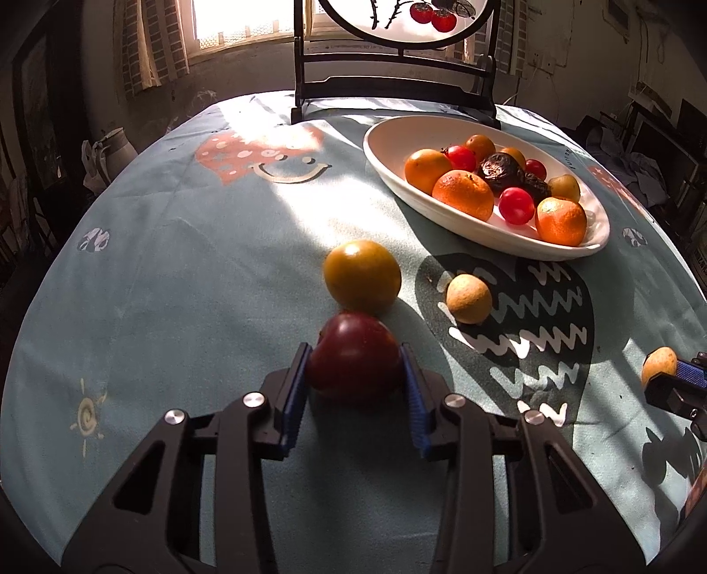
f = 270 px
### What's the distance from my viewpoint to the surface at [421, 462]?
The z-distance from the camera to the surface at [421, 462] is 9.6 centimetres.

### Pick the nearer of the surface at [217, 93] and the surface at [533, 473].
In the comparison between the surface at [217, 93] and the surface at [533, 473], the closer to the camera is the surface at [533, 473].

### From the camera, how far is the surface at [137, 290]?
The depth at the surface at [137, 290] is 14.6 centimetres.

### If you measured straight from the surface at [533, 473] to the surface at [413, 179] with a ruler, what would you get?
In the real scene, the surface at [533, 473] and the surface at [413, 179] are separated by 19.7 centimetres, point to point.

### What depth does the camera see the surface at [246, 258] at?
From where the picture was taken, the surface at [246, 258] is about 16.8 centimetres away.

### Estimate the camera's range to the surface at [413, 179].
Along the camera's viewing axis, the surface at [413, 179] is 19.5 centimetres out.

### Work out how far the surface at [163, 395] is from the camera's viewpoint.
Along the camera's viewing axis, the surface at [163, 395] is 10.7 centimetres out.

